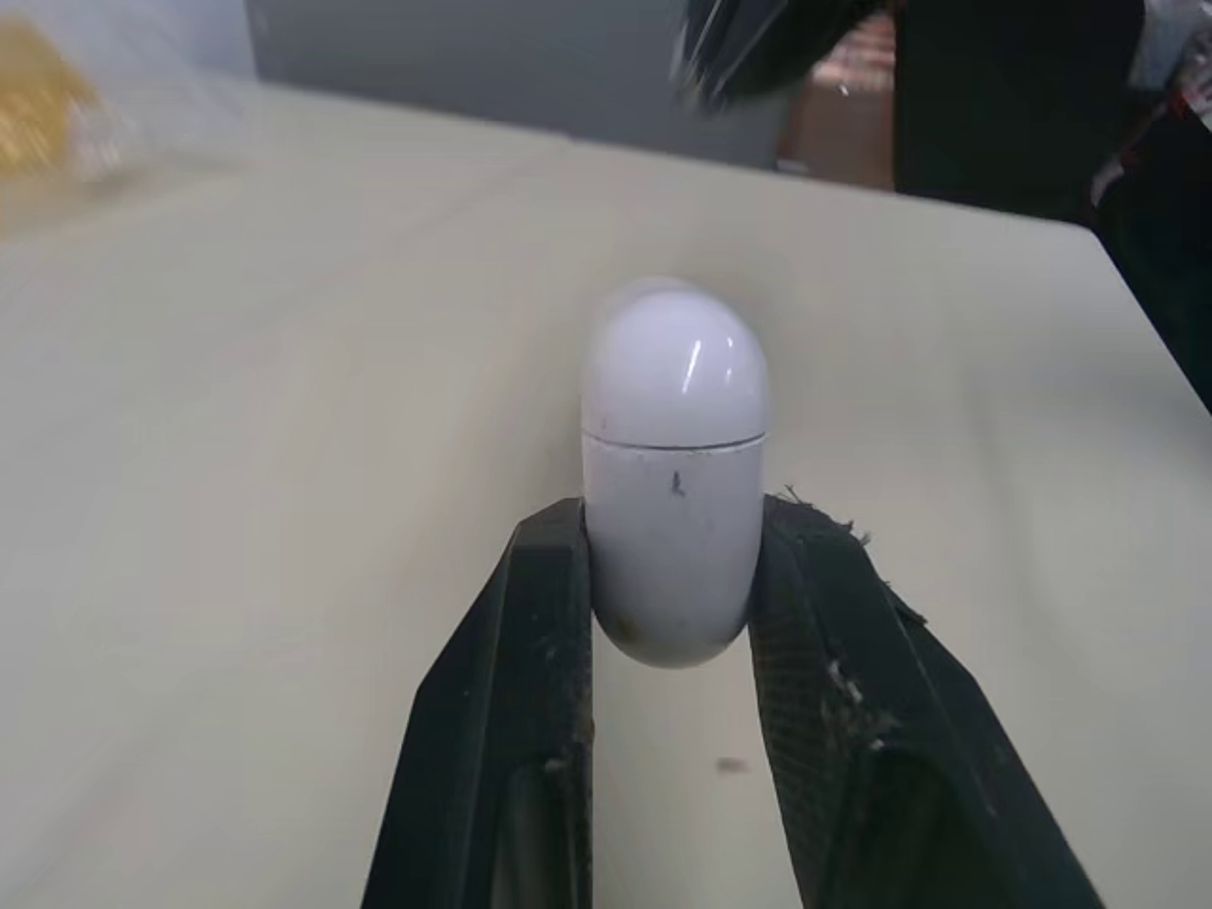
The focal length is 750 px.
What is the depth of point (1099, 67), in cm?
85.3
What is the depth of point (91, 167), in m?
0.451
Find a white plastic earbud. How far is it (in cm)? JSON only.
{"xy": [675, 398], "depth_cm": 7.4}
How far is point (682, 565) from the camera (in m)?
0.078
